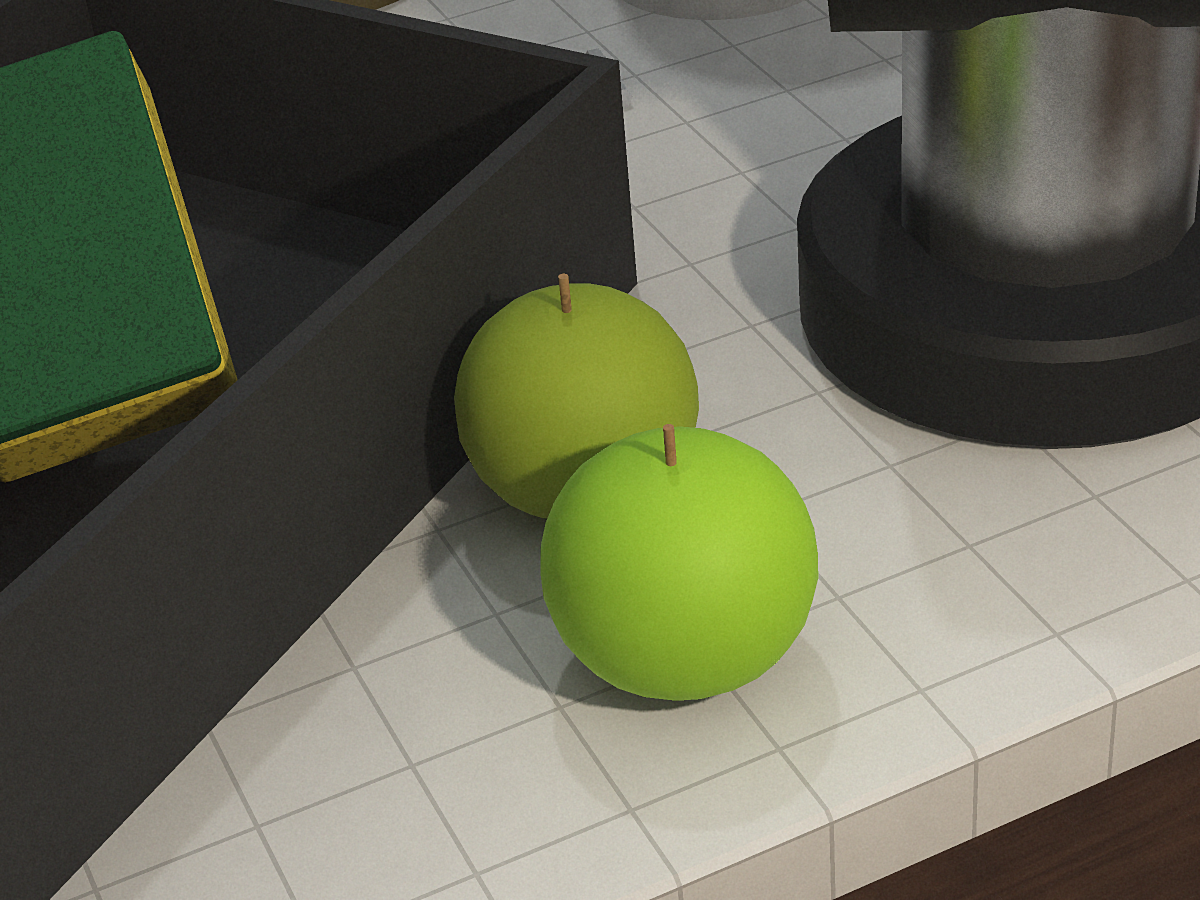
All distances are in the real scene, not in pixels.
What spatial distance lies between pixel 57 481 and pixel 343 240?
5.22 inches

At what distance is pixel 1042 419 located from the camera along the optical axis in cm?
59.8

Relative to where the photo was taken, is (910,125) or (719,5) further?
(719,5)

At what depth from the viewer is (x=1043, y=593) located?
0.564m

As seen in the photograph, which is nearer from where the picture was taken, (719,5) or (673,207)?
(673,207)

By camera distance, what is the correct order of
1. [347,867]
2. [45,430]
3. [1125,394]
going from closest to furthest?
[347,867] < [45,430] < [1125,394]

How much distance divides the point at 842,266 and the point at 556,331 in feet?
0.313

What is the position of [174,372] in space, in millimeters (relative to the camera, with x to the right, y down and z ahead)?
(-101, -18, 546)

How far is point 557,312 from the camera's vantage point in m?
0.574

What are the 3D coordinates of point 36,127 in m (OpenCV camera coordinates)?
(-0.141, -0.081, 0.574)

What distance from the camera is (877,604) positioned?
0.565 m

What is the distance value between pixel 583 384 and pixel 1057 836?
112.0cm

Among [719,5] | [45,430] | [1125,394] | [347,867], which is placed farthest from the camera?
[719,5]

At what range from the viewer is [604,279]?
26.23 inches

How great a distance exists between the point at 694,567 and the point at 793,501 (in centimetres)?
3.4

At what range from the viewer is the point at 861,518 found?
0.592 meters

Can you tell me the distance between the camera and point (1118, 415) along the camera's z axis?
1.958 feet

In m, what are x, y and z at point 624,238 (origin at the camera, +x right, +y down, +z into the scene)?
(0.007, -0.062, 0.671)

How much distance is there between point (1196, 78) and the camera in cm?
58.9

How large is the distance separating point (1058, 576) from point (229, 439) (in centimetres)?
20.6

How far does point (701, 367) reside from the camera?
65.0 centimetres

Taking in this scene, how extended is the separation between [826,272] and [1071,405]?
0.252 feet
